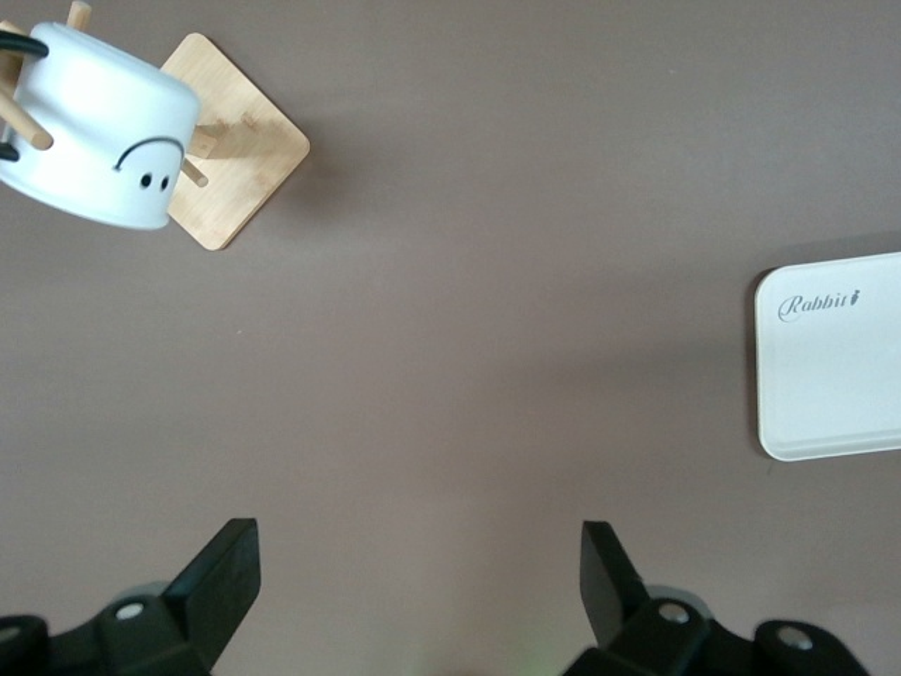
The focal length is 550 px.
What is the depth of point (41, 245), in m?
0.593
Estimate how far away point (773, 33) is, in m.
0.543
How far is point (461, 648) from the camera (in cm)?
67.4
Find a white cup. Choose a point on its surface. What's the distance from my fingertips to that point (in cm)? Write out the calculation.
Where the fingertips would meet: pixel (420, 550), depth ≈ 16.4 cm
White cup: pixel (120, 119), depth ≈ 29.9 cm
Forward = object depth - fingertip depth = 29.9 - 16.4 = 13.5 cm
Right of the fingertips ≈ -17.5 cm
Down from the fingertips ≈ -18.7 cm
Distance = sqrt(forward^2 + right^2 + down^2) = sqrt(13.5^2 + (-17.5)^2 + (-18.7)^2) = 29.0 cm
